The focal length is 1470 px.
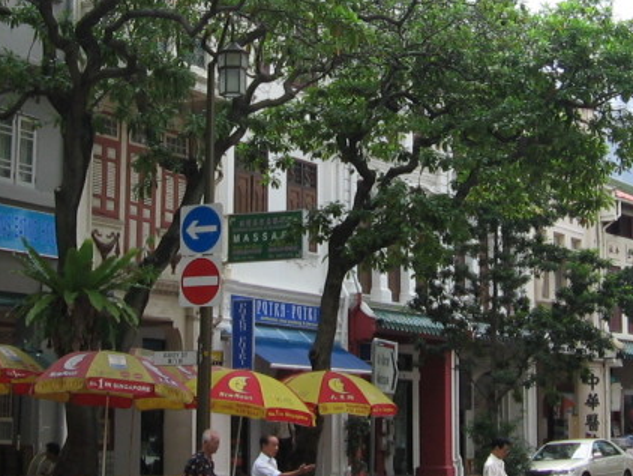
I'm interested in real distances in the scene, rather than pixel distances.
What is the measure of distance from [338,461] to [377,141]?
1208 cm

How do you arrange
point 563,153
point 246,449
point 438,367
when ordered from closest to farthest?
1. point 563,153
2. point 246,449
3. point 438,367

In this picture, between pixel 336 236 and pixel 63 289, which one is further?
pixel 336 236

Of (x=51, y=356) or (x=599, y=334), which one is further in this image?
(x=599, y=334)

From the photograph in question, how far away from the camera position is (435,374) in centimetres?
4414

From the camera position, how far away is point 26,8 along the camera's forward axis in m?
21.2

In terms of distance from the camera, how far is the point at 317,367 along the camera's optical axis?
25051 millimetres

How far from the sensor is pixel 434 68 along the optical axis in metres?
22.9

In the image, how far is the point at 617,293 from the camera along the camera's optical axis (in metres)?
40.2

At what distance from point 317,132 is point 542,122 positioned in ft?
13.5

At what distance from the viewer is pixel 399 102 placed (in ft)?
78.4

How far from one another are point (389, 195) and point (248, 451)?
11.3 meters

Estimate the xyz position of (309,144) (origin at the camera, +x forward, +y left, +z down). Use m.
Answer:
(25.10, 0.11, -1.59)

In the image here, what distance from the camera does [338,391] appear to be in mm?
22489

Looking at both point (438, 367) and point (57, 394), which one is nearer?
point (57, 394)

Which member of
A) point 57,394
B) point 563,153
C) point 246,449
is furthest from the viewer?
point 246,449

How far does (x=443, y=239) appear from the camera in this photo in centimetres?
2800

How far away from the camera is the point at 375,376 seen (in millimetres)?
26734

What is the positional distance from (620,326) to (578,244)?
16.5ft

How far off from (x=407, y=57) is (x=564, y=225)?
3327cm

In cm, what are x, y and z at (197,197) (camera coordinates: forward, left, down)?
(2224, 180, -61)

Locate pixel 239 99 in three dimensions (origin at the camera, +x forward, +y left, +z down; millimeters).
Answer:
(21334, 1122, -2004)

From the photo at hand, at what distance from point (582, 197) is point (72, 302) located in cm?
951
